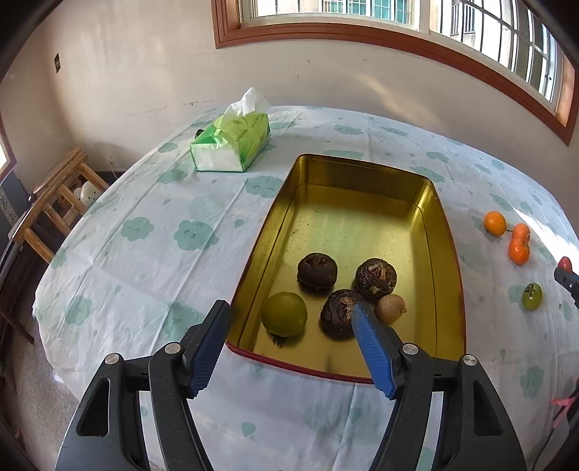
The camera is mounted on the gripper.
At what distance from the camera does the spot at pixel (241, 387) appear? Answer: About 14.9 centimeters
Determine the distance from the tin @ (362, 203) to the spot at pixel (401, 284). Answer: About 11.9 centimeters
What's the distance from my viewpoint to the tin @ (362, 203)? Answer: About 27.2 centimeters
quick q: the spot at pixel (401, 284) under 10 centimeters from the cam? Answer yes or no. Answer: No
